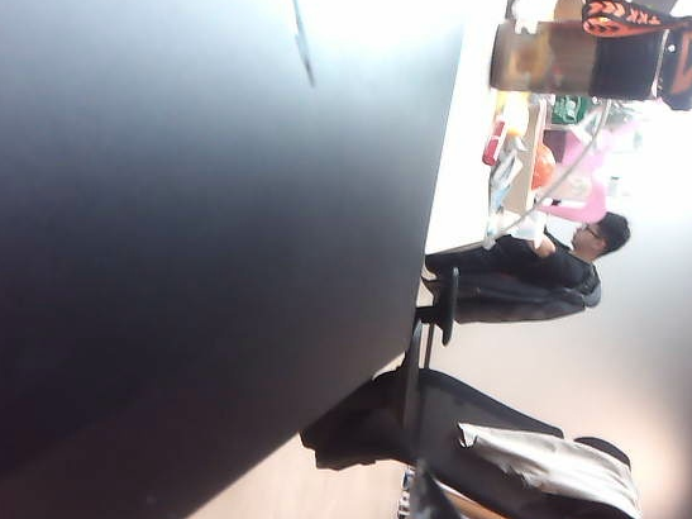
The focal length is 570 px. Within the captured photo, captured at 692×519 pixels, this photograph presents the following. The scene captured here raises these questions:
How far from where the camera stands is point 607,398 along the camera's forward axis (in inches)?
83.75

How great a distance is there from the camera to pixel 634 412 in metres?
2.11

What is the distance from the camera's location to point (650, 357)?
2.04 meters

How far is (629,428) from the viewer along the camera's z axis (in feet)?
6.99

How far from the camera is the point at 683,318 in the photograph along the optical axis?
77.79 inches

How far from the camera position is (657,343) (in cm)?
202.5

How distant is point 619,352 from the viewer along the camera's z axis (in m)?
2.07

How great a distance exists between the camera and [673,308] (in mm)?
1977
